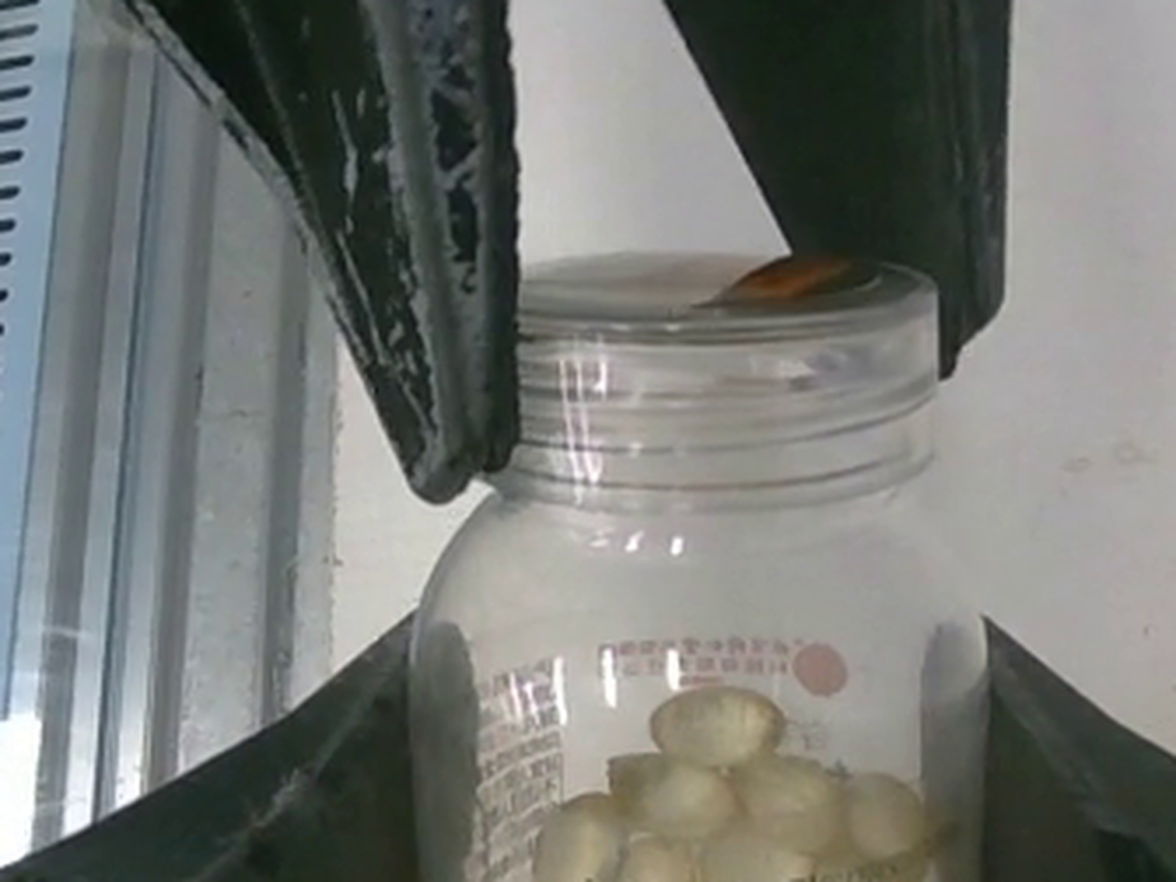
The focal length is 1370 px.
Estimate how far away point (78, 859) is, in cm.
8.2
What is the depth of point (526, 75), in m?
0.381
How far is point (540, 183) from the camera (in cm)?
37.0
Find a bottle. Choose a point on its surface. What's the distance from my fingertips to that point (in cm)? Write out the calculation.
Where the fingertips would meet: pixel (706, 644), depth: about 14.9 cm
Bottle: pixel (701, 656), depth: about 10.1 cm
Ahead = object depth - fingertip depth = 10.1 - 14.9 = -4.8 cm
Right of the fingertips: about 0.0 cm
Down from the fingertips: about -0.5 cm
Total distance = sqrt(ahead^2 + right^2 + down^2) = sqrt((-4.8)^2 + 0.0^2 + (-0.5)^2) = 4.8 cm
